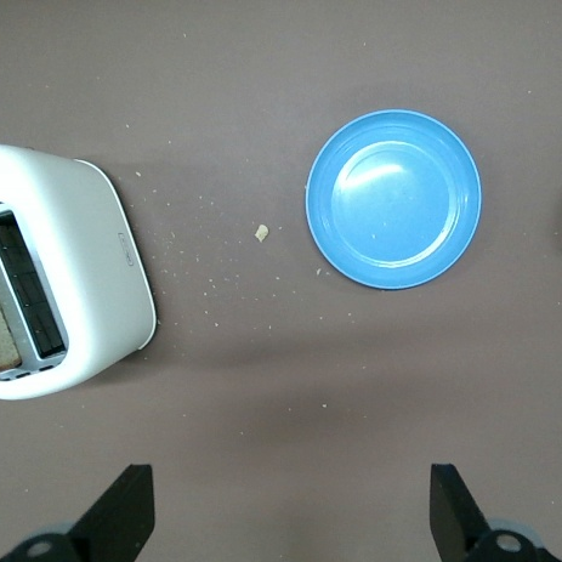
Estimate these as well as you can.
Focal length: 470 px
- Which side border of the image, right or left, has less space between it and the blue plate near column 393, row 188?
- right
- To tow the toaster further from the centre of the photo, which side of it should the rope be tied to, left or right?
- left
